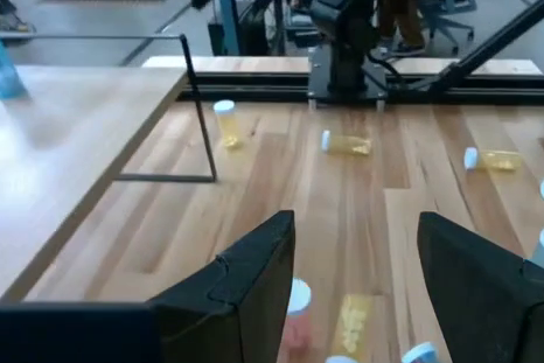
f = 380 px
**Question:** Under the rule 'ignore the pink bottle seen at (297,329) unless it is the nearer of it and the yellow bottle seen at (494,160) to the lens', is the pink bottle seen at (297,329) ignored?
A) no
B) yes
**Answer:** A

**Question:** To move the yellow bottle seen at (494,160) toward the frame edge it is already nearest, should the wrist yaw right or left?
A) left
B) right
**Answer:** A

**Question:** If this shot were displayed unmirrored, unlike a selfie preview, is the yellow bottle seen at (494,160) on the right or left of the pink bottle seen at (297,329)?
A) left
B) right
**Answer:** B

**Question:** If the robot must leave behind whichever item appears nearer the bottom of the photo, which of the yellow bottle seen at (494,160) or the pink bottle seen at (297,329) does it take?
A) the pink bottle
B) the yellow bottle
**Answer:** B

